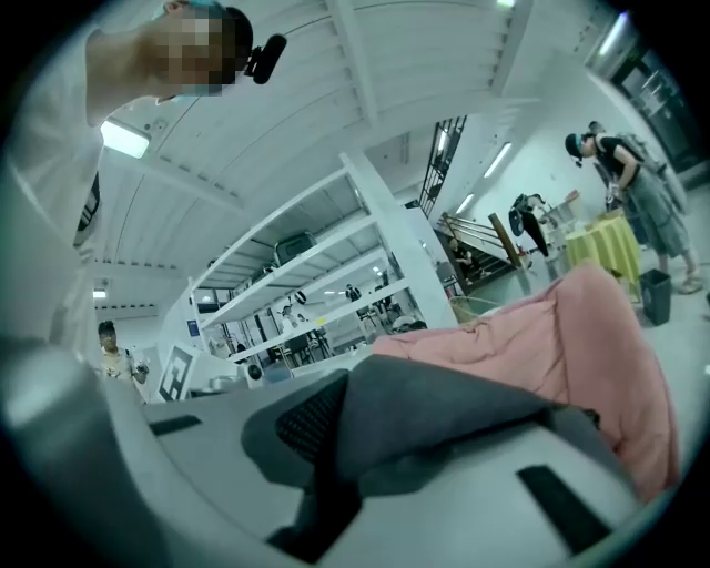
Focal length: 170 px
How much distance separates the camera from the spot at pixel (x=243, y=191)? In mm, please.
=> 1710mm
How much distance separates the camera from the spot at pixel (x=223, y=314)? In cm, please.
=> 123.2cm
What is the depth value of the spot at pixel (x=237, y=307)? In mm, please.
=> 1294mm
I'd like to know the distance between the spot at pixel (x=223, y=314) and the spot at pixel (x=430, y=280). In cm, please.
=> 177.6cm
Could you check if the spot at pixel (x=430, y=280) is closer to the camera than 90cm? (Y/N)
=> N
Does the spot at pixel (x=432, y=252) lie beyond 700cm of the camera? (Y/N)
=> N
